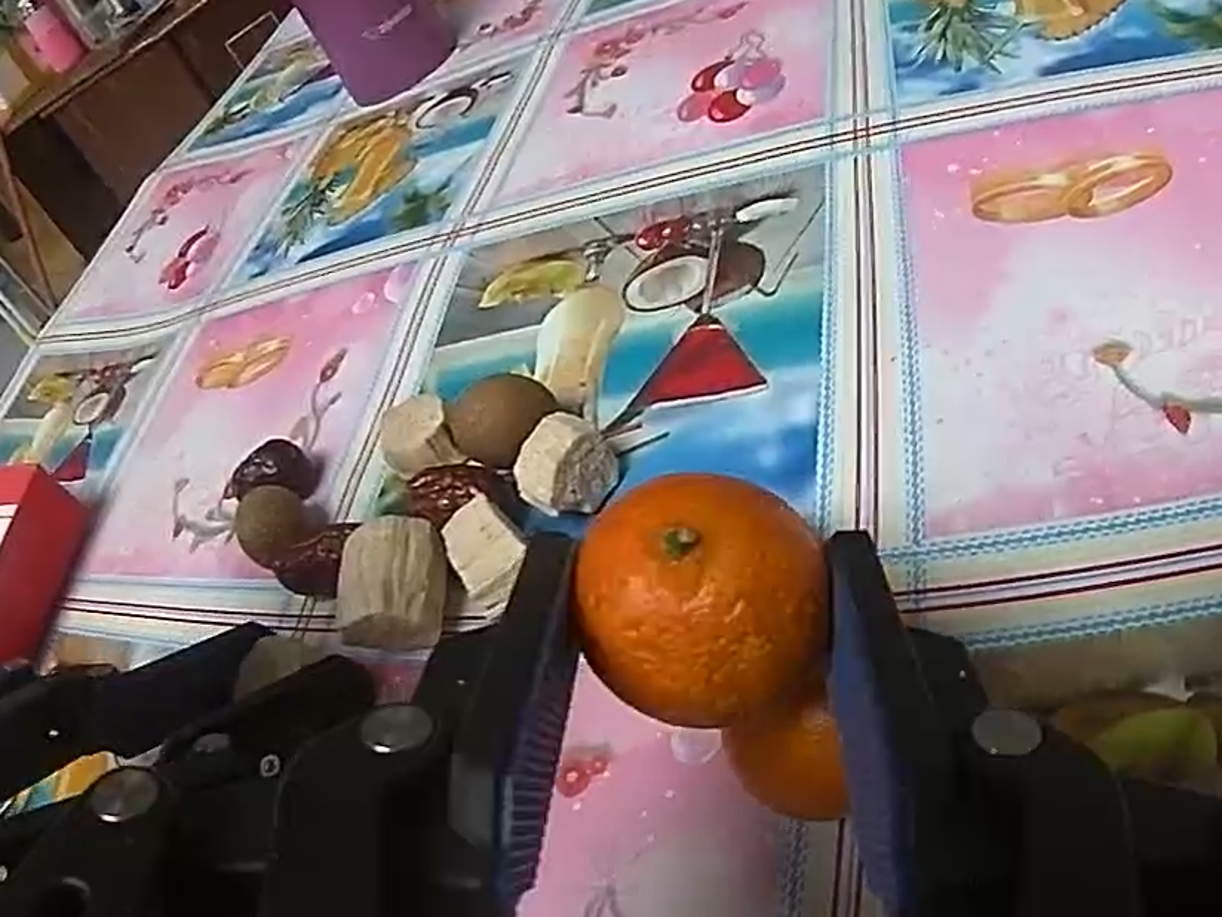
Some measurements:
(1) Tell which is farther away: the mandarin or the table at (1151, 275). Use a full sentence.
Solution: Depth comparison of the mandarin and the table: the farther is the table.
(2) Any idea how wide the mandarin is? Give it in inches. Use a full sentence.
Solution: The breadth of the mandarin is about 1.2 inches.
